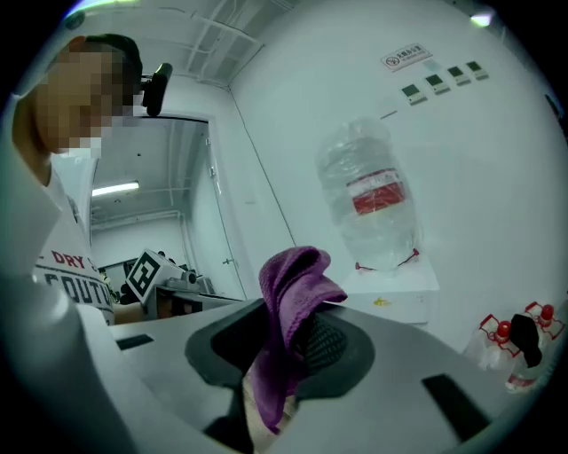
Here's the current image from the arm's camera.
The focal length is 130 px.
closer: point (366, 198) or point (349, 236):
point (366, 198)
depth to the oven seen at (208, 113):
not found
camera range to point (171, 306):
14.0 centimetres
pixel of the cloth:
(292, 276)
